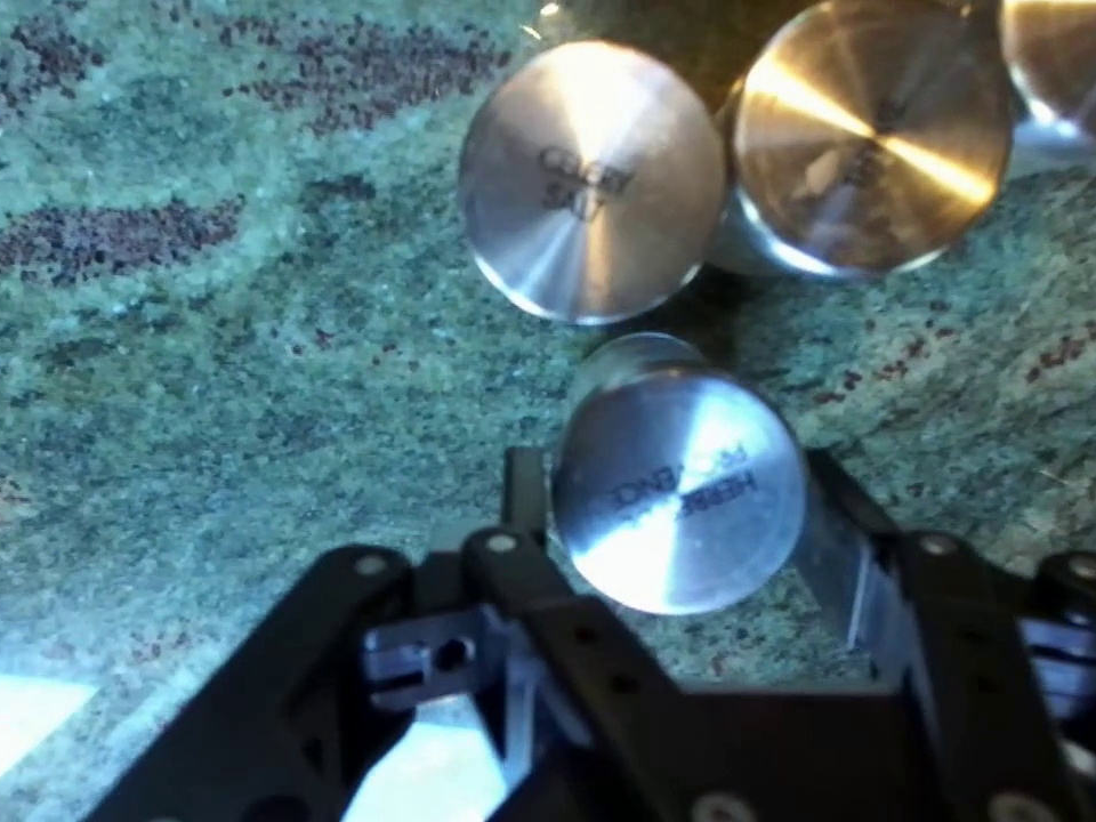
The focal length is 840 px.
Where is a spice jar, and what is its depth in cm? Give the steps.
Location: (686, 530)
Endpoints: (558, 448), (806, 511)
Size in the image = √((806 - 558)² + (511 - 448)²) = 256 px
Actual size ≈ 4.7 cm
Depth = focal length × actual size / size in the image = 840 × 4.7 / 256 = 15.4 cm
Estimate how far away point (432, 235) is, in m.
0.237
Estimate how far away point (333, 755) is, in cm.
9.8
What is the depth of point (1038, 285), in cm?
22.4
